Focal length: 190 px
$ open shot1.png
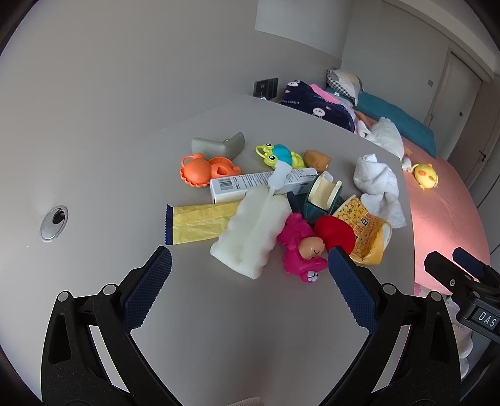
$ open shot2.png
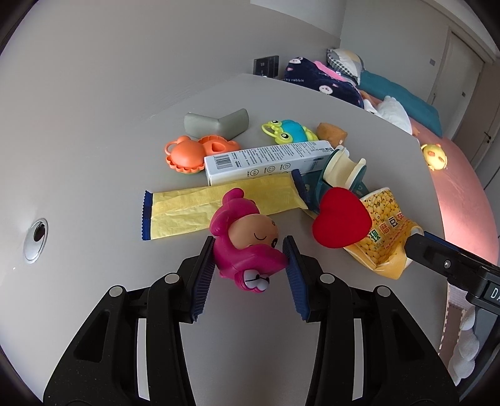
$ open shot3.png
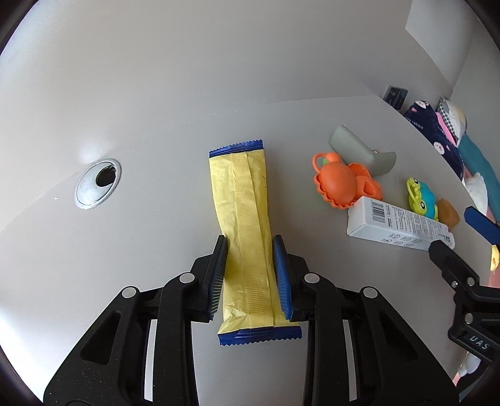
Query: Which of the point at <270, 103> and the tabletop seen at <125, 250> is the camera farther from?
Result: the point at <270, 103>
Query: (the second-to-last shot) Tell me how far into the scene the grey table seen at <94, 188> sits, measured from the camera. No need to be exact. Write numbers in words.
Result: seventeen centimetres
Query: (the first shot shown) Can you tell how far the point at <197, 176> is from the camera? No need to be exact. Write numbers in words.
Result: twenty-three centimetres
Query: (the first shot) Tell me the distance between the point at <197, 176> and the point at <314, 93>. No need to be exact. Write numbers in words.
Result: sixty-three centimetres
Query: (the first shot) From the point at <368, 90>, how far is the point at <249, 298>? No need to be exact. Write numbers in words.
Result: three hundred ten centimetres
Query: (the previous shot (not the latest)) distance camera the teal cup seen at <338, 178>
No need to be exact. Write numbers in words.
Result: fifteen centimetres
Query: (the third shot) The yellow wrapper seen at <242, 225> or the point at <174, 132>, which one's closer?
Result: the yellow wrapper seen at <242, 225>
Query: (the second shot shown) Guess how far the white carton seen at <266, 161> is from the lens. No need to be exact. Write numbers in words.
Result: eighteen centimetres
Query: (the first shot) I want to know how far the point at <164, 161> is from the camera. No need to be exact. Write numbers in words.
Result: twenty-seven centimetres
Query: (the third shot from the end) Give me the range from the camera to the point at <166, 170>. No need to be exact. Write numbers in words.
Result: twenty-six centimetres
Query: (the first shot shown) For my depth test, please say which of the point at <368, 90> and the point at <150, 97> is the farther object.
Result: the point at <368, 90>
